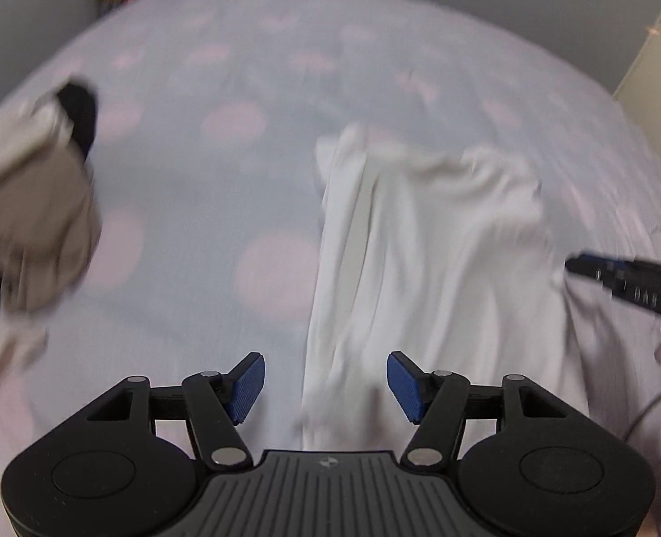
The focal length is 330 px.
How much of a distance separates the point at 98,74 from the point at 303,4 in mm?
448

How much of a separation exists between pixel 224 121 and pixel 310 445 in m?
0.319

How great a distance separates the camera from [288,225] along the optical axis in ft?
0.874

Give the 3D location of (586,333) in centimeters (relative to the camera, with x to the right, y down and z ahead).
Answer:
(25.8, 6.2, 25.7)

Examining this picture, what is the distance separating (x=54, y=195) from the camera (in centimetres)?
20.5

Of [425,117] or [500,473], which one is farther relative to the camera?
[425,117]

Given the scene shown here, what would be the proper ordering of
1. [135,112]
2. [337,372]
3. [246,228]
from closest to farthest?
1. [337,372]
2. [246,228]
3. [135,112]

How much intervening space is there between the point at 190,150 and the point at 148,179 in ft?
0.171

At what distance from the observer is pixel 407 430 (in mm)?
190

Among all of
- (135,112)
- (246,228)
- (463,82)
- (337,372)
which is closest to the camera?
(337,372)

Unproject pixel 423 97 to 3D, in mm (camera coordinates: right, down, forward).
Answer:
(130, -240, 408)

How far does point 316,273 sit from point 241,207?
8.7 centimetres

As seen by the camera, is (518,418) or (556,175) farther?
(556,175)

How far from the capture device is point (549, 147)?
416 millimetres

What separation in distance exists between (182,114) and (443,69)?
42.2 cm

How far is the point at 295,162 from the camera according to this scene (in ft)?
0.991

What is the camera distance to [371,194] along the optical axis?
258mm

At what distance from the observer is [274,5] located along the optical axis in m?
0.538

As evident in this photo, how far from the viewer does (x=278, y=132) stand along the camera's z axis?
1.057 ft

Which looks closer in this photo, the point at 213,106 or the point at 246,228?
the point at 246,228

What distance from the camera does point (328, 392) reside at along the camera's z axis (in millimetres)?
201

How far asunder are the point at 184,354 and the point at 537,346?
27.3cm

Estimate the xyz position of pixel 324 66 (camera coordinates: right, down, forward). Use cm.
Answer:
(-0.8, -28.7, 41.0)
